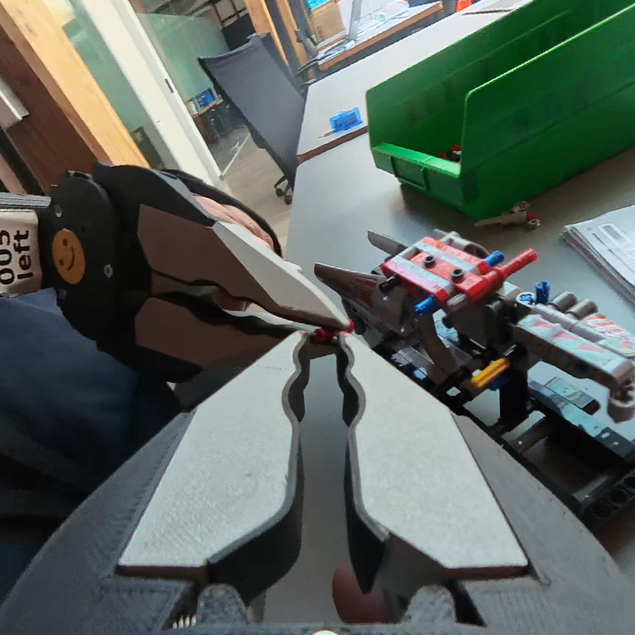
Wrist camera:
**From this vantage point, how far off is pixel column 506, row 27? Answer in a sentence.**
The range from the camera to pixel column 506, row 27 is 491 millimeters.

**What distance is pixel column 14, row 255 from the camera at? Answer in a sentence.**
In this image, the depth of pixel column 14, row 255 is roughly 199 millimeters.

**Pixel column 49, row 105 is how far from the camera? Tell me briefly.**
Pixel column 49, row 105 sits 843 millimeters from the camera.

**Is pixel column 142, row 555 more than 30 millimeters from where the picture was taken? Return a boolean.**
True

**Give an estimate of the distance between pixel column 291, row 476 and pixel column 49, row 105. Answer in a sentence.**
The distance from pixel column 291, row 476 to pixel column 49, row 105 is 1000 millimeters.

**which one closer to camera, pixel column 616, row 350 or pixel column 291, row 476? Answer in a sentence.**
Weighing pixel column 616, row 350 against pixel column 291, row 476 for camera distance, the nearer is pixel column 291, row 476.

